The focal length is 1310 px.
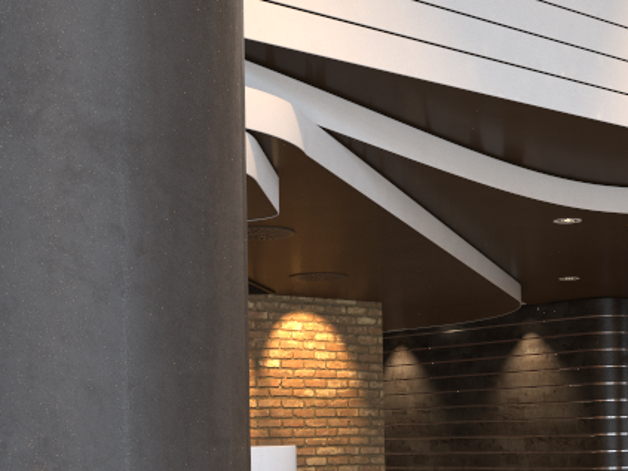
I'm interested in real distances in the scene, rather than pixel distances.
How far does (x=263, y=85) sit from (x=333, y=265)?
12.9 ft

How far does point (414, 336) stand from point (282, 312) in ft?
15.1

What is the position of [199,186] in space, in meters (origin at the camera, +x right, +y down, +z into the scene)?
(-0.08, -0.03, 0.96)

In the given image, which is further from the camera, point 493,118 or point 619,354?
point 619,354

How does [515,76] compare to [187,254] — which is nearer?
[187,254]

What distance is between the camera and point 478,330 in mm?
15036

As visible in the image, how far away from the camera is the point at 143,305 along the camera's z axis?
2.97 ft

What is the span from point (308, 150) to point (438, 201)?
230 centimetres

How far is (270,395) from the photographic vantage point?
11.4m

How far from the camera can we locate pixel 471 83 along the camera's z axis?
621cm

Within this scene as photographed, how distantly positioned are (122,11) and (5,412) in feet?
0.92

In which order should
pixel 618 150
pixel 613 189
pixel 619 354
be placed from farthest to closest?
pixel 619 354 → pixel 613 189 → pixel 618 150

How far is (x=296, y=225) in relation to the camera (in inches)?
308

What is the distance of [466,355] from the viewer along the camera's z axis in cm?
1516

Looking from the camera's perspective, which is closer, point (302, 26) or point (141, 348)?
point (141, 348)

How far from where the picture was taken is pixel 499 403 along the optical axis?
14.7 m

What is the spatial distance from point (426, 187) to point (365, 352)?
4.66 m

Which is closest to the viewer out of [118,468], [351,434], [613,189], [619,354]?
[118,468]

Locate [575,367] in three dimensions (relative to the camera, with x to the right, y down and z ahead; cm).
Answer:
(280, 141, 1384)

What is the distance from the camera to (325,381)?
11779 millimetres

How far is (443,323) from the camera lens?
574 inches

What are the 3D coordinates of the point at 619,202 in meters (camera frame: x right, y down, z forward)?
(2.00, -0.22, 8.48)

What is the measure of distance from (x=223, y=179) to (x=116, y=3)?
0.15 meters
